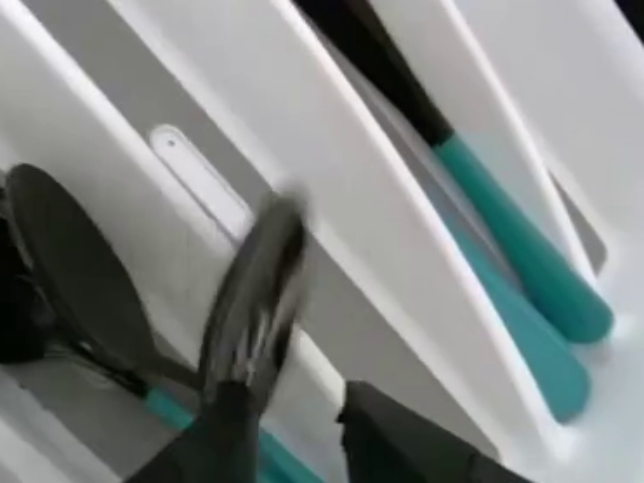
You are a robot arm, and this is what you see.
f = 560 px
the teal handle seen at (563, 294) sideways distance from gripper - right by 4.3 in
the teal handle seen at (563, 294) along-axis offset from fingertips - 4.2 in
